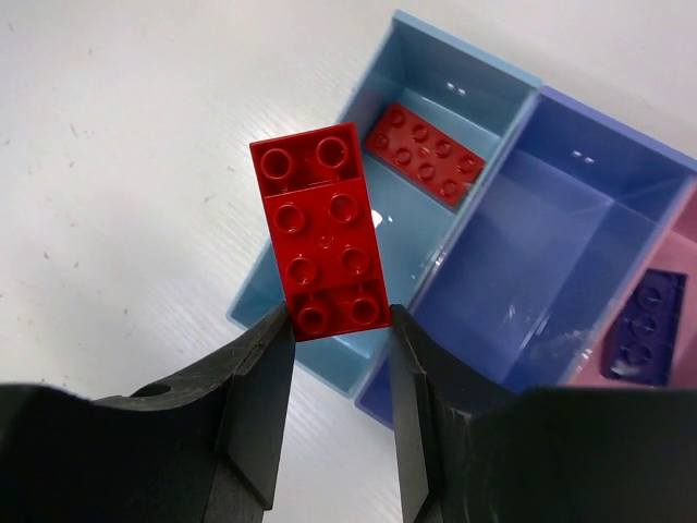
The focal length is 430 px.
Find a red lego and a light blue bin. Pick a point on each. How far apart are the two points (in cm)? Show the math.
Red lego: at (321, 228), depth ≈ 13.0 cm
Light blue bin: at (263, 294), depth ≈ 22.9 cm
Difference in the image plane ≈ 4.9 cm
Depth difference = 22.9 − 13.0 = 9.9 cm
Straight-line distance = √(difference in the image plane² + depth difference²) = √(4.9² + 9.9²) = 11.0 cm
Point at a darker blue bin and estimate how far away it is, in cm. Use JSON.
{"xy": [543, 250], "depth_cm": 25.0}
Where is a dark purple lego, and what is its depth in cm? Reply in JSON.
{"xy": [645, 325], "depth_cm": 23.2}
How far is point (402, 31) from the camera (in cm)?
20.0
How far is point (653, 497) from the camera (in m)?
0.03
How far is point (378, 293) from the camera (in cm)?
13.4
